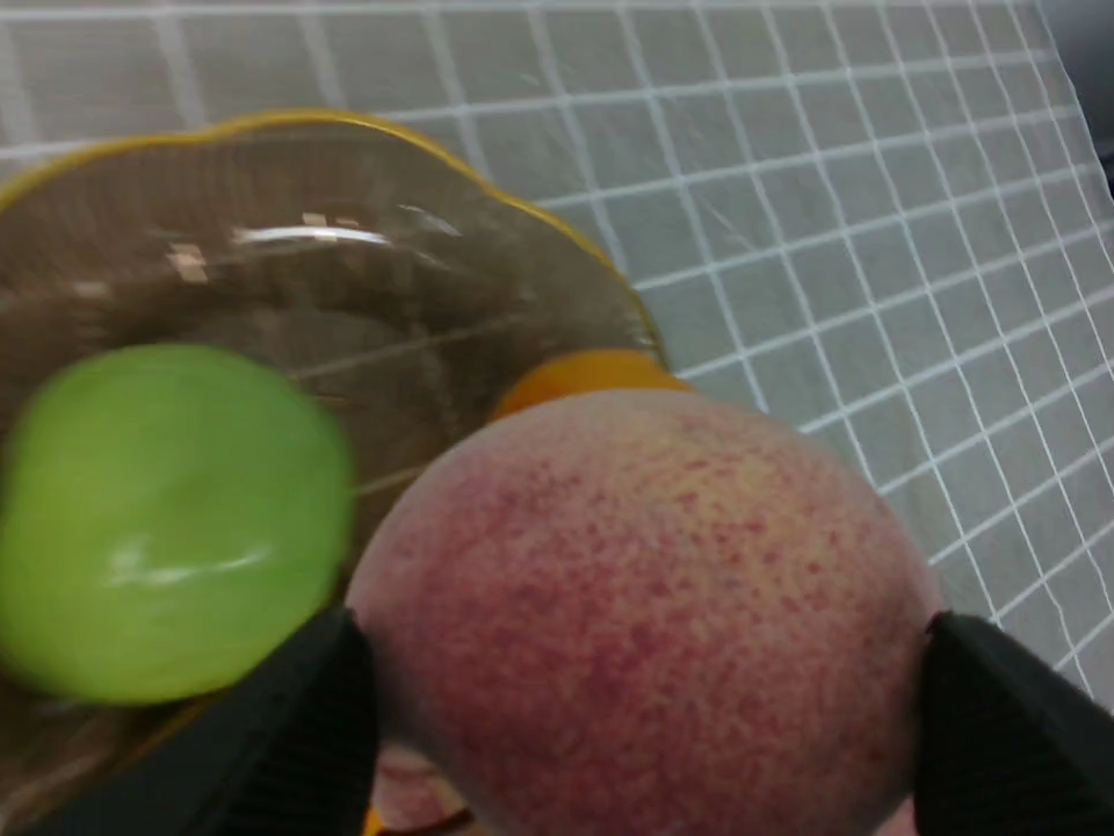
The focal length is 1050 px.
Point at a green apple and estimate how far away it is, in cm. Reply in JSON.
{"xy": [163, 521], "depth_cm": 22.0}
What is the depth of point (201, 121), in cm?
32.1
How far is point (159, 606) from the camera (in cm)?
21.8
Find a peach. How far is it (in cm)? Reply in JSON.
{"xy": [644, 605], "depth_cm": 10.4}
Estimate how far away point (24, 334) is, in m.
0.27
